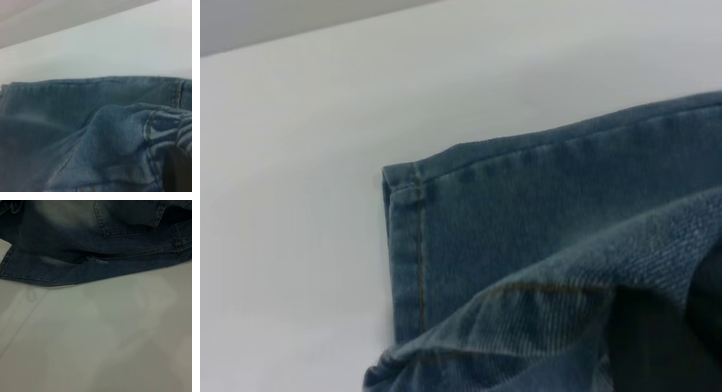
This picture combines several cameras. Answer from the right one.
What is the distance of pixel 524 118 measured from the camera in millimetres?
305

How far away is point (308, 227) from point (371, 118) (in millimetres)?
75

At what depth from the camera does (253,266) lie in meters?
0.28

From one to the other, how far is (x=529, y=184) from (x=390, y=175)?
8.0cm

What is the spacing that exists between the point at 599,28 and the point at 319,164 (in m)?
0.20

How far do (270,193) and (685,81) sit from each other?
0.26 meters

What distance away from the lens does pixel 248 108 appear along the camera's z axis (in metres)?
0.31

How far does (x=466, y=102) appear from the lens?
0.31m

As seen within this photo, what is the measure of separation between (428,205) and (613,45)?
16.2cm

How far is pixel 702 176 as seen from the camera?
28.6 centimetres

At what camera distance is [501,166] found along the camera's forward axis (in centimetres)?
28.6

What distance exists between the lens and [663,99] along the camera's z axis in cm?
30.8

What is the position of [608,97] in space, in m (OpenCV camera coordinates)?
(0.087, -0.064, 0.310)

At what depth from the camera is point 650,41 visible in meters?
0.33

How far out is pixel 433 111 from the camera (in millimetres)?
307

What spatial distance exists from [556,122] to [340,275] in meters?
0.15

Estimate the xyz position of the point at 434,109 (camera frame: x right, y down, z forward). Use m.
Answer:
(-0.020, -0.057, 0.307)

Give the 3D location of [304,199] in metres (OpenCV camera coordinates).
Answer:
(-0.093, -0.001, 0.288)
